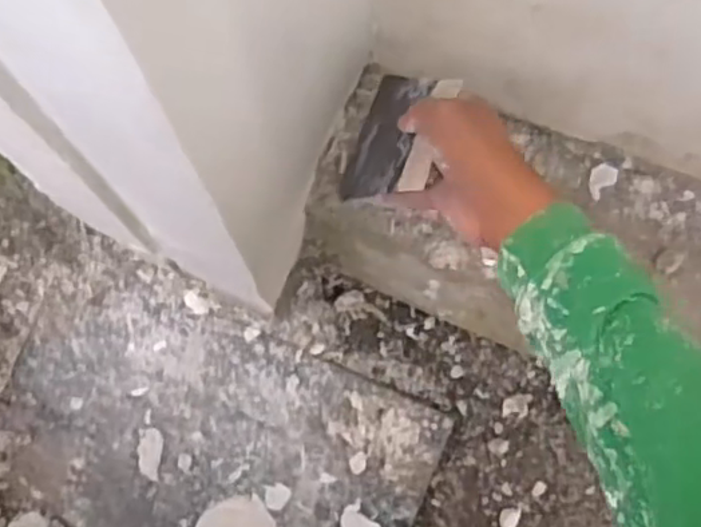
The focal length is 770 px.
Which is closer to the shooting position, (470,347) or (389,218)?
(389,218)

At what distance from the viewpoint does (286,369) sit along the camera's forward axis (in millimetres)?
748

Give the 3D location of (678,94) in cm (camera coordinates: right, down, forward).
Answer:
(21.5, -11.1, 49.2)

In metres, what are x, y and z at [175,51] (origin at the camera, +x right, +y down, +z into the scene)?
(-0.059, -0.073, 0.264)

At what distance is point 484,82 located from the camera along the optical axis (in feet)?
1.853

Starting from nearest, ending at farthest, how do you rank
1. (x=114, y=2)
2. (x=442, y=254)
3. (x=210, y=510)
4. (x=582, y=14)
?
1. (x=114, y=2)
2. (x=582, y=14)
3. (x=442, y=254)
4. (x=210, y=510)

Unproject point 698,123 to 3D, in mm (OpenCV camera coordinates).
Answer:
(238, -95, 513)

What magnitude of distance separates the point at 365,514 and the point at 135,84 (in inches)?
21.75

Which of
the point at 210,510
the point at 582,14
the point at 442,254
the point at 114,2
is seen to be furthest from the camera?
the point at 210,510

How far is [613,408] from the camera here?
0.360m

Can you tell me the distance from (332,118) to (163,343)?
1.018 feet

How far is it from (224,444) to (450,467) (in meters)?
0.217

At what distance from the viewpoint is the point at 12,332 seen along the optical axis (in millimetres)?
799

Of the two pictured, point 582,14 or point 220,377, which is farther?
point 220,377

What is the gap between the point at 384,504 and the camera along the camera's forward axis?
717mm

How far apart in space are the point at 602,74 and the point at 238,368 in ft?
1.436

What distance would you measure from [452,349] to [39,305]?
41.9cm

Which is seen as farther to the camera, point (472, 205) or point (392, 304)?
point (392, 304)

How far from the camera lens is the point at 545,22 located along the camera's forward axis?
473 mm

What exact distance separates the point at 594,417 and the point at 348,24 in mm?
296

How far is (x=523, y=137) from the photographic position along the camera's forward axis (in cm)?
61.4

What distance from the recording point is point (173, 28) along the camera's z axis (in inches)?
10.10

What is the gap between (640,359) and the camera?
0.356 m
